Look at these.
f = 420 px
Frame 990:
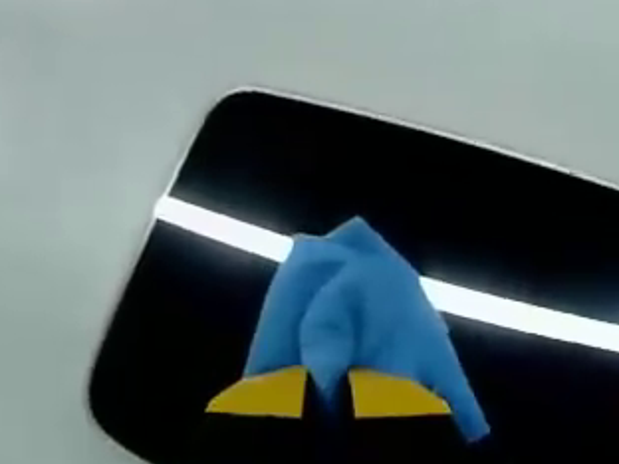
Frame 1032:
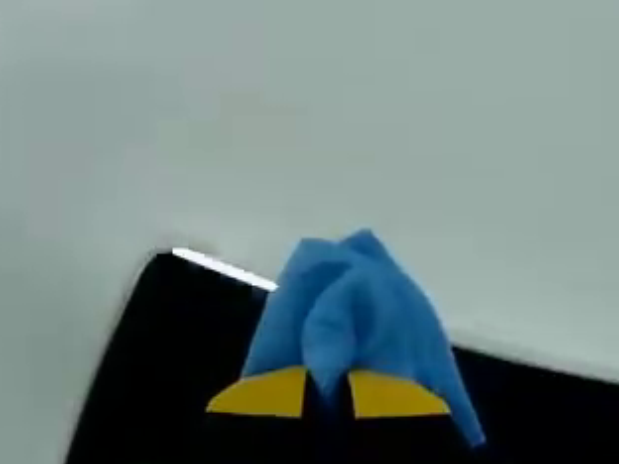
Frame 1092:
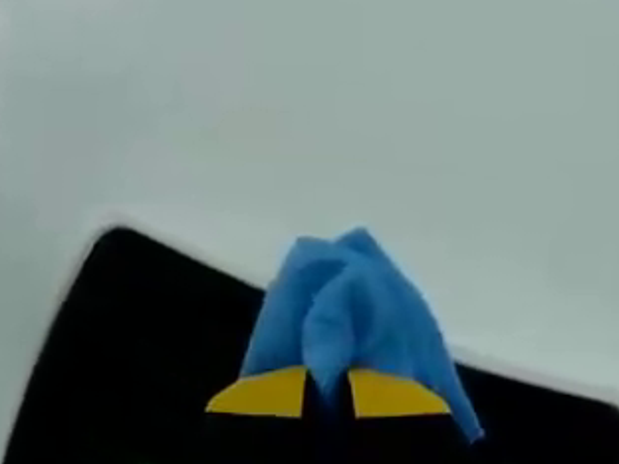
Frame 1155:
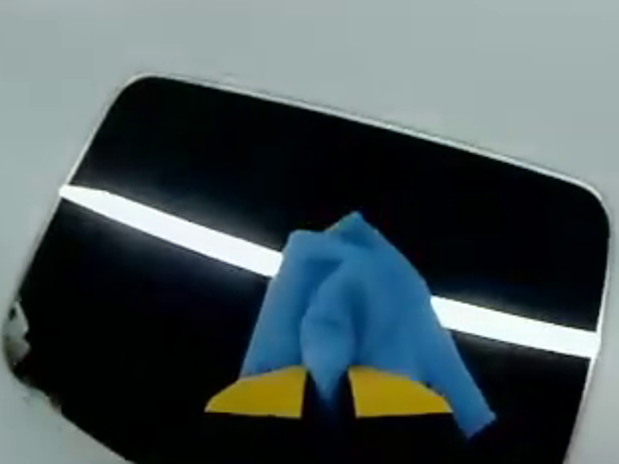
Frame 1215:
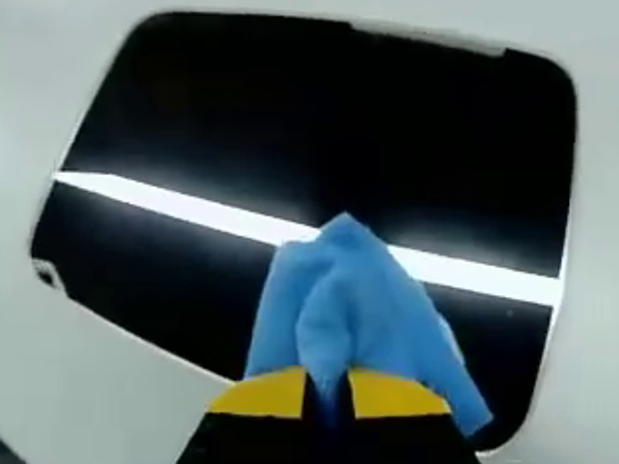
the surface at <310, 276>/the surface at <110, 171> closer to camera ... the surface at <310, 276>
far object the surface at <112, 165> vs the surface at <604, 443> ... the surface at <112, 165>
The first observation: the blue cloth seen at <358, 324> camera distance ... 12 cm
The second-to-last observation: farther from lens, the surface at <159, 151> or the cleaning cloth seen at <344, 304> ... the surface at <159, 151>
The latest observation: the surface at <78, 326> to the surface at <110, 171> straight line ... 7 cm
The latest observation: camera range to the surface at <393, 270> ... 13 cm
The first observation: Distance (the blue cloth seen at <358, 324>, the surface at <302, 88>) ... 11 cm
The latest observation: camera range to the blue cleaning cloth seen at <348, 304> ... 12 cm
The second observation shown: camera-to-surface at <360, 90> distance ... 17 cm
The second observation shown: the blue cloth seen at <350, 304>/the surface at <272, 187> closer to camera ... the blue cloth seen at <350, 304>
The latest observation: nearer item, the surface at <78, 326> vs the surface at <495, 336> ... the surface at <495, 336>
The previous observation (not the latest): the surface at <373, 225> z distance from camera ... 15 cm
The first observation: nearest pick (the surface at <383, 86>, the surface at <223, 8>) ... the surface at <383, 86>
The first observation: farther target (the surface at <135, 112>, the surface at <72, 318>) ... the surface at <135, 112>
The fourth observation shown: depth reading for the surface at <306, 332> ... 12 cm
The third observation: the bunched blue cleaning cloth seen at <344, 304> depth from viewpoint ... 12 cm
